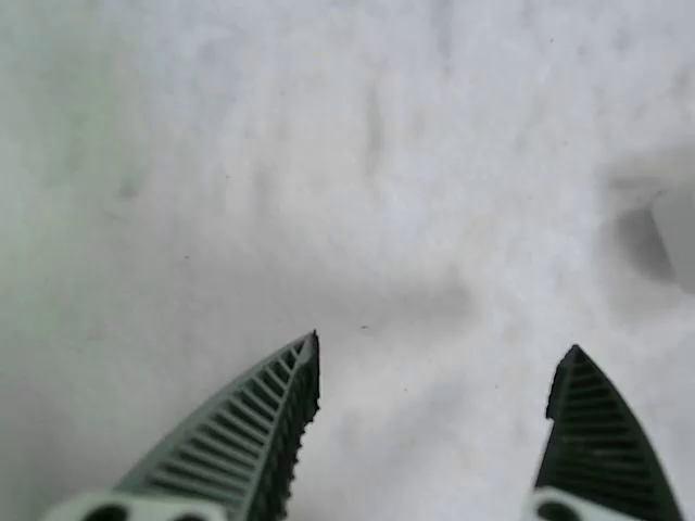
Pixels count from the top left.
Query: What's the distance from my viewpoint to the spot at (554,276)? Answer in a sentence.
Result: The distance from the camera to the spot at (554,276) comes out to 5.2 inches.
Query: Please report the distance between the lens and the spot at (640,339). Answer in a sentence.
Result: As far as I can tell, the spot at (640,339) is 5.2 inches from the camera.
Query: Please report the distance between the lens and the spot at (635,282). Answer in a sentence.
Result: Relative to the camera, the spot at (635,282) sits at a depth of 5.1 inches.
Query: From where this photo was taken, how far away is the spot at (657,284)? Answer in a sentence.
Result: The depth of the spot at (657,284) is 5.1 inches.
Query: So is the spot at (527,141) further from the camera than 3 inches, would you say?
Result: Yes
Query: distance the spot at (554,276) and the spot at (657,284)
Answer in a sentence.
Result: The distance separating the spot at (554,276) and the spot at (657,284) is roughly 1.0 inches.
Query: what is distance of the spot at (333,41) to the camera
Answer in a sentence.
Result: The range from the camera to the spot at (333,41) is 5.3 inches.
